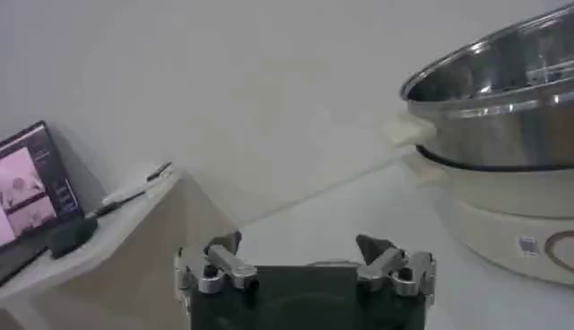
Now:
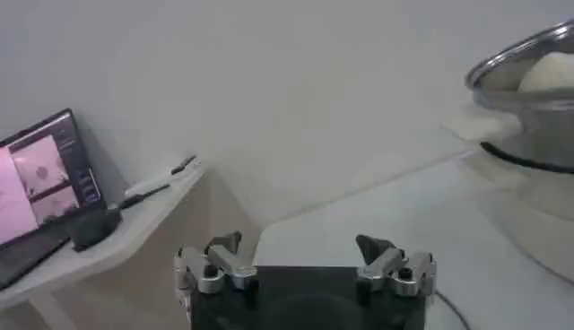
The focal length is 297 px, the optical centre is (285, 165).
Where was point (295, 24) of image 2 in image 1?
[259, 37]
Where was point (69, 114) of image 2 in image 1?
[43, 126]
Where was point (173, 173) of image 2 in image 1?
[149, 180]
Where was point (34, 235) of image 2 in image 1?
[12, 246]
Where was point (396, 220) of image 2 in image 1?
[357, 216]
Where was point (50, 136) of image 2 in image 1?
[25, 149]
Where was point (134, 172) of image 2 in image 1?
[111, 180]
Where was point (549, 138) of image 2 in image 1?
[456, 142]
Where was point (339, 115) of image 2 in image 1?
[305, 120]
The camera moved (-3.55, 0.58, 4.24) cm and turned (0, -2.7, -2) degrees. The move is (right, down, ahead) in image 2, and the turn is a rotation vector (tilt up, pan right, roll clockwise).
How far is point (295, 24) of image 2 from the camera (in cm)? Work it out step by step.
Same point in image 1: (259, 37)
Lens distortion: small
Corrected for the turn = (259, 37) rotated by (0, 2.7, 2) degrees = (278, 37)
Disparity in x = 278 − 295 = -17 px
Pixels from centre = 278 − 285 = -7 px
Depth = (focal length × move right − pixels from centre × move ahead) ÷ disparity = (297 × (-3.55) − (-7) × 4.24) ÷ (-17) = (-1054.35 − (-29.68)) ÷ (-17) = -1024.67 ÷ (-17) = 60.3 cm
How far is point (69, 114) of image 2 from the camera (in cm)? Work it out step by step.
Same point in image 1: (43, 126)
Lens distortion: small
Corrected for the turn = (43, 126) rotated by (0, 2.7, 2) degrees = (67, 120)
Disparity in y = 120 − 114 = 6 px, too small to triangulate
Estimated depth ≈ 69.5 cm
